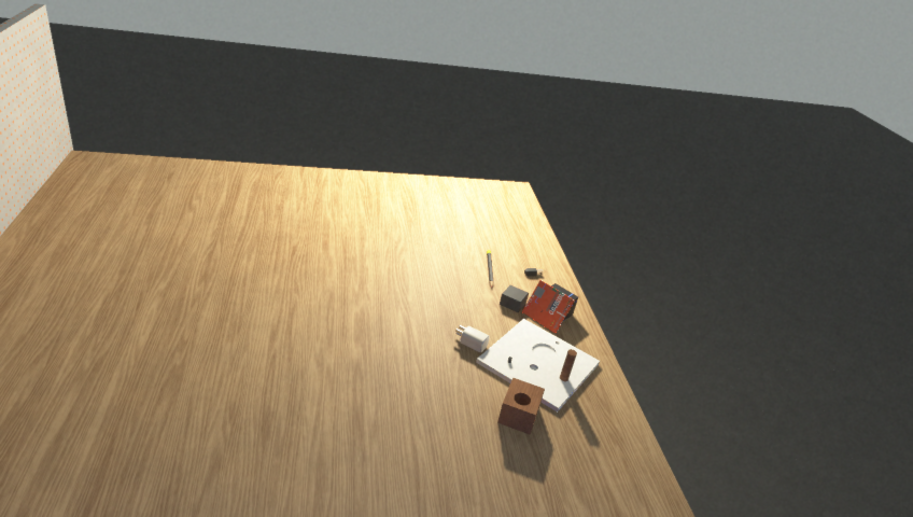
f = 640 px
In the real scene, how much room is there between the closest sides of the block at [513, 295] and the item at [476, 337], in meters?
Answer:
0.127 meters
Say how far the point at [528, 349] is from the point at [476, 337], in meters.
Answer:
0.102 meters
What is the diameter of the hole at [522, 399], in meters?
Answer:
0.028 meters
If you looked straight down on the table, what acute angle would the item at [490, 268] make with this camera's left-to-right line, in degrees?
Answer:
90 deg
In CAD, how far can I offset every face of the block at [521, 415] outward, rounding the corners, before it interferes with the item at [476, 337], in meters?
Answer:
0.108 meters
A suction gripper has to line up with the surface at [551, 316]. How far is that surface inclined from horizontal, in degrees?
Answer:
57 deg
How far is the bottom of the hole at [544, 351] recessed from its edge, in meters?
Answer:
0.004 meters
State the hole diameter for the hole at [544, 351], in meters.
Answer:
0.046 meters
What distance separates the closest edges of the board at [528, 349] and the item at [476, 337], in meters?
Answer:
0.007 meters
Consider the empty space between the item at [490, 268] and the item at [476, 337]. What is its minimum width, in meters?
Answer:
0.167 meters
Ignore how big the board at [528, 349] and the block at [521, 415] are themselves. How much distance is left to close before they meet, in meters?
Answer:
0.013 meters
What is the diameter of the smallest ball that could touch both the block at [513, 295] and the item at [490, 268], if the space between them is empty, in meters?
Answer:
0.035 meters
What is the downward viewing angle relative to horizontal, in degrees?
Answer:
33 deg
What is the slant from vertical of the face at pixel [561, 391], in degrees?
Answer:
90 deg
